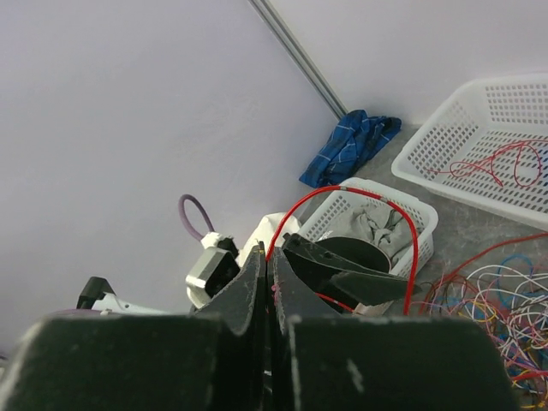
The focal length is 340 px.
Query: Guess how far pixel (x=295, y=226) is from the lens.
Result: 89.2 cm
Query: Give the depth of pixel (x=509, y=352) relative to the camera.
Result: 45.0 cm
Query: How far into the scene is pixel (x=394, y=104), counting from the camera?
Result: 89.2 cm
